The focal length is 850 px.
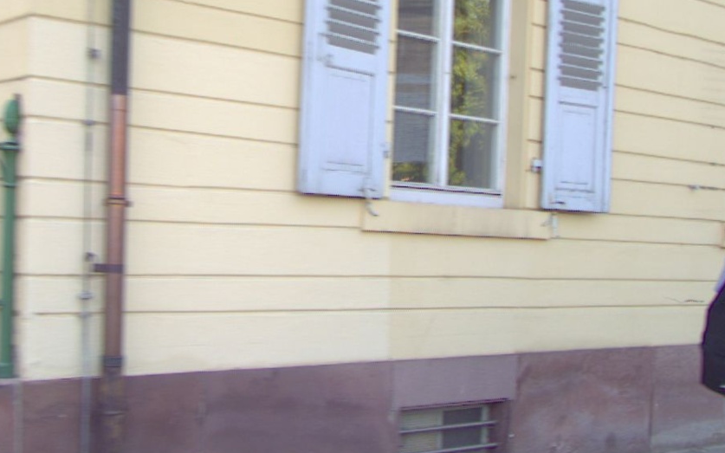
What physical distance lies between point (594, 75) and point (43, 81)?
3.70 meters

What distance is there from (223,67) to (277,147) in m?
0.50

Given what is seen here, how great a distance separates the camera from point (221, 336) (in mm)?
4278

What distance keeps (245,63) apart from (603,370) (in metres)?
3.36

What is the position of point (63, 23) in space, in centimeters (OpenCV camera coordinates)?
(-137, -90, 378)

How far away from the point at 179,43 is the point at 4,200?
1.12 metres

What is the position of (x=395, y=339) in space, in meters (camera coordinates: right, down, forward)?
(0.18, 0.63, 5.04)

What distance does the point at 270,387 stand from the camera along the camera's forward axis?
4.41 meters

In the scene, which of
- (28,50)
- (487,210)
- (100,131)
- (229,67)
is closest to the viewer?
(28,50)

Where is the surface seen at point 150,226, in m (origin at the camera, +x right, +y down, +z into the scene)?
(-1.03, 0.00, 4.03)

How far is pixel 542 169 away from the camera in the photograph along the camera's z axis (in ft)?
18.7

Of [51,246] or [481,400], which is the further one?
[481,400]

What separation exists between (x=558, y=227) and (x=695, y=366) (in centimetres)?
265

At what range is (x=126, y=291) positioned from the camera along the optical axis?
3.95 metres

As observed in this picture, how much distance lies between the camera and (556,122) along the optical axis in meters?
5.79

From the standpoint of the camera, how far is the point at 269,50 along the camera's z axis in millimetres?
4430

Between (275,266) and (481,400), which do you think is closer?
(275,266)

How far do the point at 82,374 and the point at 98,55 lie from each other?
142cm

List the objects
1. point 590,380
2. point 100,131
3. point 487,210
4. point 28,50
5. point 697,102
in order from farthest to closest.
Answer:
point 697,102 → point 590,380 → point 487,210 → point 100,131 → point 28,50

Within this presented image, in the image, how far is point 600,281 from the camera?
619 centimetres

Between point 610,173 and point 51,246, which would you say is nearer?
point 51,246

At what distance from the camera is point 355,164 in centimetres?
477

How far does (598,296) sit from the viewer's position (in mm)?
6200
